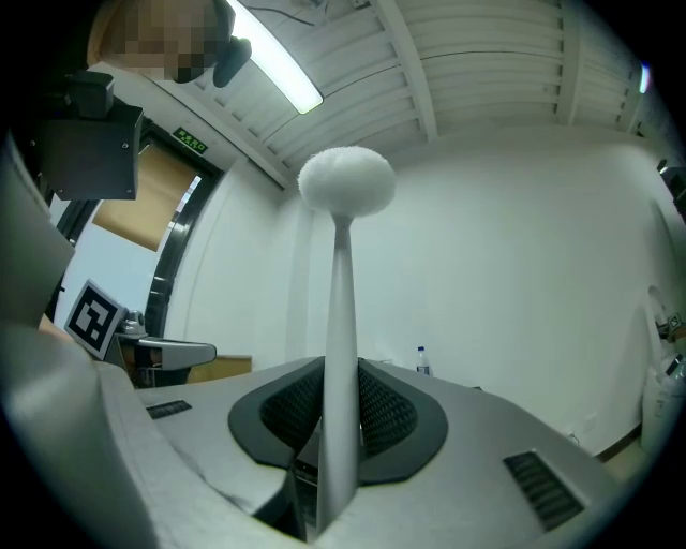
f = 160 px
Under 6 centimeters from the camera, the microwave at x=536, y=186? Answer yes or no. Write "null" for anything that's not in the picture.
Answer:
null
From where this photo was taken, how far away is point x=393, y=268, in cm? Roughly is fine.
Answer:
106 centimeters.
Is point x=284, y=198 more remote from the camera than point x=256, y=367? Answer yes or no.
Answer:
Yes.
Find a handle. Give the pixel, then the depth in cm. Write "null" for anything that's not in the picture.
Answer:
x=340, y=354, 10 centimeters
